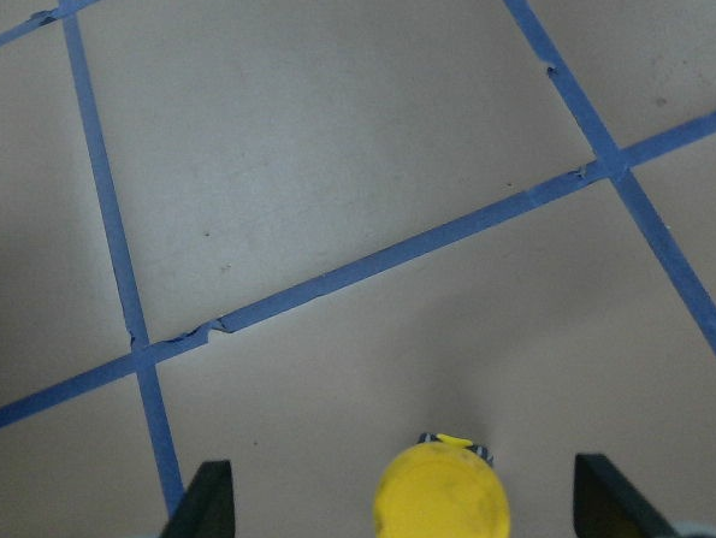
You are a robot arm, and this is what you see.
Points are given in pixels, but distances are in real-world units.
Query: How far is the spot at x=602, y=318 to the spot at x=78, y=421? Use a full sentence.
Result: Measured point to point, the spot at x=602, y=318 and the spot at x=78, y=421 are 9.9 inches apart.
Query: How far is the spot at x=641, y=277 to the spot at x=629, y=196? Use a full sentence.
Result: Measured point to point, the spot at x=641, y=277 and the spot at x=629, y=196 are 1.5 inches apart.
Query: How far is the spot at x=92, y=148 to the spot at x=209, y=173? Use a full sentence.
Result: Measured point to point, the spot at x=92, y=148 and the spot at x=209, y=173 are 3.1 inches apart.
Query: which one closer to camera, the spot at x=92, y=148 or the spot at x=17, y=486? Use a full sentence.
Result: Checking the spot at x=92, y=148 against the spot at x=17, y=486, the one with less depth is the spot at x=17, y=486.
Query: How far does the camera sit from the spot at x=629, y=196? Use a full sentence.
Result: Measured from the camera, the spot at x=629, y=196 is 9.8 inches away.
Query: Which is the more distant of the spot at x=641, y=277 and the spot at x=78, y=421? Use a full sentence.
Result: From the camera's viewpoint, the farther of the spot at x=641, y=277 and the spot at x=78, y=421 is the spot at x=78, y=421.
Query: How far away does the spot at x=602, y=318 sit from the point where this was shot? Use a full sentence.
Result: Seen from the camera, the spot at x=602, y=318 lies at a depth of 9.3 inches.
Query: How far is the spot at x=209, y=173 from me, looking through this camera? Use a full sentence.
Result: The spot at x=209, y=173 lies at roughly 11.8 inches from the camera.
